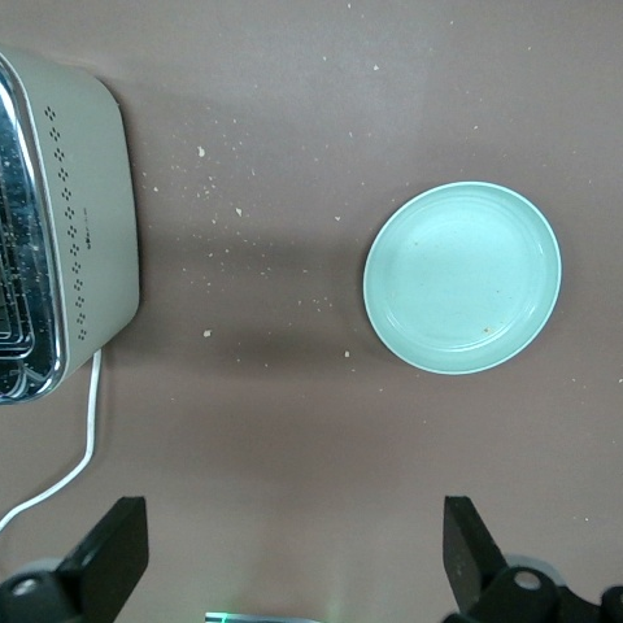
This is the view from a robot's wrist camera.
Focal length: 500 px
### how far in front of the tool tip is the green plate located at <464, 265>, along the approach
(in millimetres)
362

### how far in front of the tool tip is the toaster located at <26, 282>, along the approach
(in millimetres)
175

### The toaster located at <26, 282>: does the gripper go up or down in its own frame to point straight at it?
up

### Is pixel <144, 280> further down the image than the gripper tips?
no

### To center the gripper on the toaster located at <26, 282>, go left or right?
left

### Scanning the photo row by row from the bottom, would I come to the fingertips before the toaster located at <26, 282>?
yes

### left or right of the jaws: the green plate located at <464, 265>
right

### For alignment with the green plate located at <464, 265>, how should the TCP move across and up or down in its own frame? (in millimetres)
right 149; up 84

